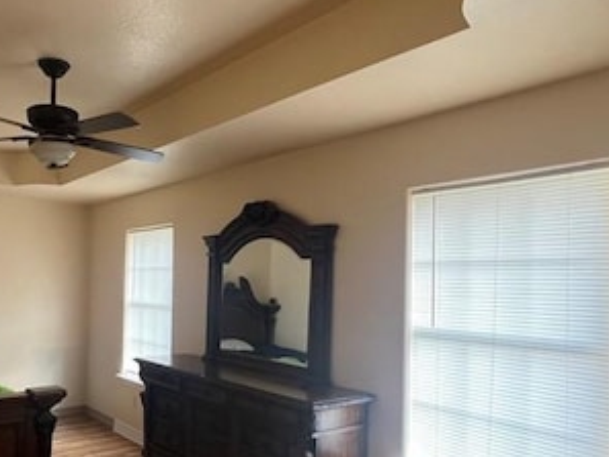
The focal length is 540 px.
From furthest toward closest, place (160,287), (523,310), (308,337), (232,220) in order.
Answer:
1. (160,287)
2. (232,220)
3. (308,337)
4. (523,310)

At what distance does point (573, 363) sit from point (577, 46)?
1205 millimetres

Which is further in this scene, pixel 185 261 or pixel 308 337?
pixel 185 261

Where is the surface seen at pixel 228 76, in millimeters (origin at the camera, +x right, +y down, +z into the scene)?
(-417, -761, 2817)

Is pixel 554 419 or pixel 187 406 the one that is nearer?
pixel 554 419

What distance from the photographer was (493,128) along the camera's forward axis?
2684mm

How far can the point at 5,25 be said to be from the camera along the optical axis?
2.24 m

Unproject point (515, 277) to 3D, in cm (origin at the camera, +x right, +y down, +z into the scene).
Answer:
(88, 23, 259)

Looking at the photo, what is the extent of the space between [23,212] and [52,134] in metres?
3.05

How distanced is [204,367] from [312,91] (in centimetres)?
203

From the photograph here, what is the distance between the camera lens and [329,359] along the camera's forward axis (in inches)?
124

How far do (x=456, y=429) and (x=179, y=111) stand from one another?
222cm

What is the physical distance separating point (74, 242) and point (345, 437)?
3.93 metres

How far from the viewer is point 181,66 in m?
2.84

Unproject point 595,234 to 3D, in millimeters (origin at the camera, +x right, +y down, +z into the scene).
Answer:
(1092, 45, 2393)

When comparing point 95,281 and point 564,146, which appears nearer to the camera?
point 564,146

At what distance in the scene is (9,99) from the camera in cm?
310

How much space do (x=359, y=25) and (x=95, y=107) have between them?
191 centimetres

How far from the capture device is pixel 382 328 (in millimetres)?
2964

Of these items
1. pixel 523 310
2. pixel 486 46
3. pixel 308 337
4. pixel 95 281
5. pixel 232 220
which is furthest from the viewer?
pixel 95 281

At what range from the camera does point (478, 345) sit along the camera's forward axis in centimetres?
268

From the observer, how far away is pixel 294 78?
8.10 ft

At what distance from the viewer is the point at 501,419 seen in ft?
8.45
